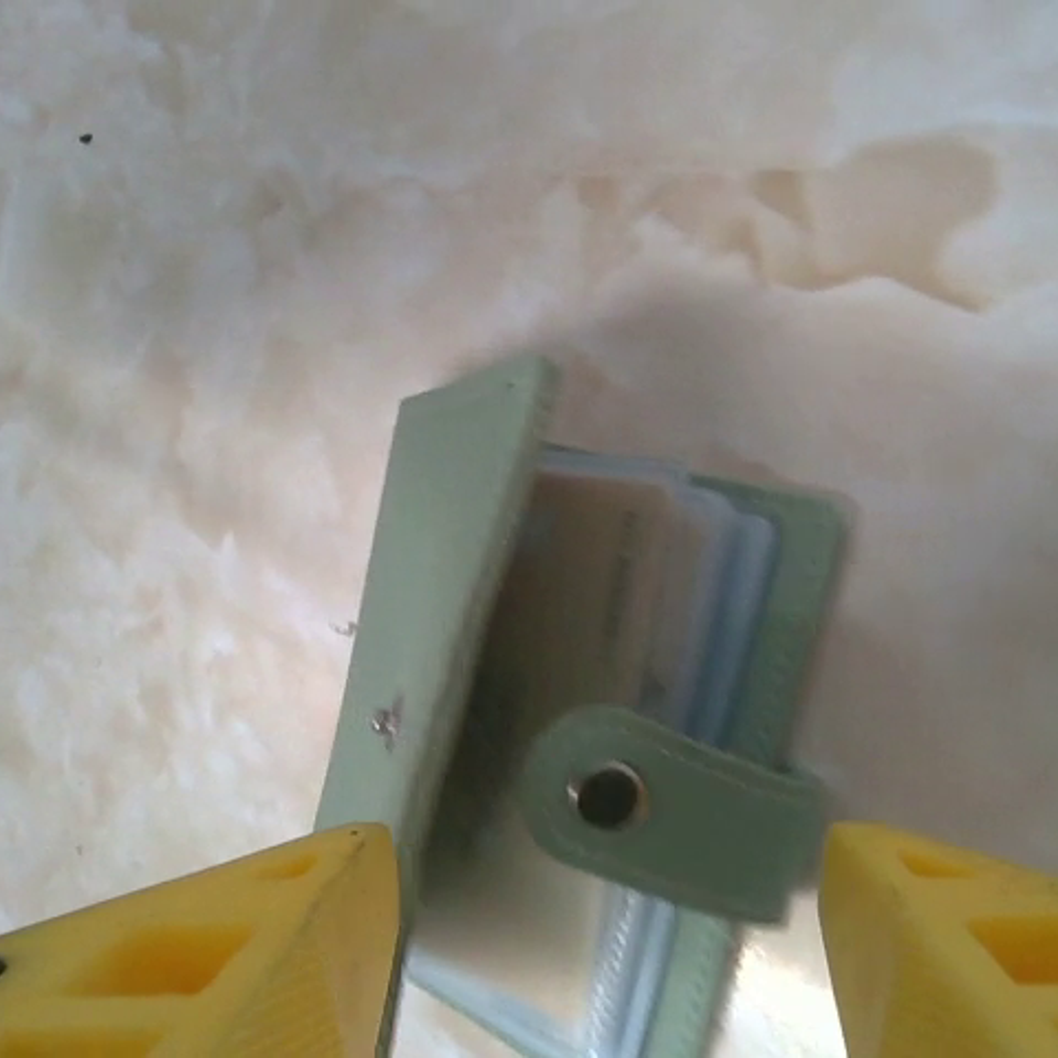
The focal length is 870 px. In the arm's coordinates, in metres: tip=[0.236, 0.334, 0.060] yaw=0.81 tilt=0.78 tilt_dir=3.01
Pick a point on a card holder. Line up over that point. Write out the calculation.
Card holder: pixel (452, 598)
Spot straight below the gripper: (711, 827)
Gap right in the image ≈ -0.026 m
Gap up in the image ≈ 0.030 m
Image right, in the arm's axes = (cos(yaw), sin(yaw)) = (cos(0.81), sin(0.81)) = (0.689, 0.724)
Image up, in the arm's axes = (-sin(yaw), cos(yaw)) = (-0.724, 0.689)
Move = gap right · image right + gap up · image up = -0.026 · (0.689, 0.724) + 0.030 · (-0.724, 0.689) = (-0.040, 0.002) m
New position = tip + move = (0.236, 0.334) + (-0.040, 0.002) = (0.196, 0.336) m
Length of the move = √((-0.040)² + 0.002²) = 0.040 m
Lined up already (within 0.02 m)? 0.040 ≥ 0.02, so no
